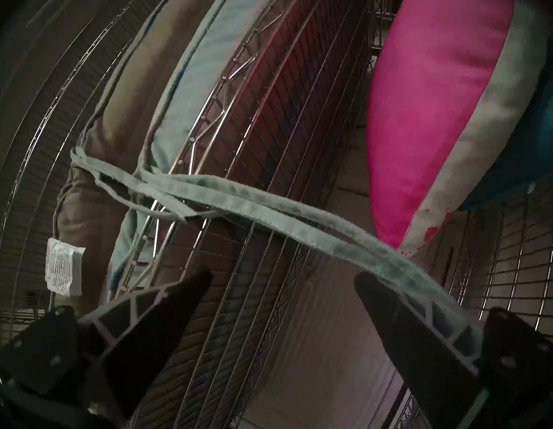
[request] What's the distance to pixel (336,208) from the camera position?
[reply] About 70 cm.
[request] What's the distance to pixel (132,112) from the camera position?
[reply] About 26 cm.
[request] What's the distance to pixel (175,370) from the camera position?
[reply] About 24 cm.
[request] What's the distance to pixel (66,136) from the camera position?
[reply] About 37 cm.
[request] What's the distance to pixel (229,28) from the camera position?
[reply] About 22 cm.
[request] What's the distance to pixel (203,36) from the camera position?
[reply] About 24 cm.
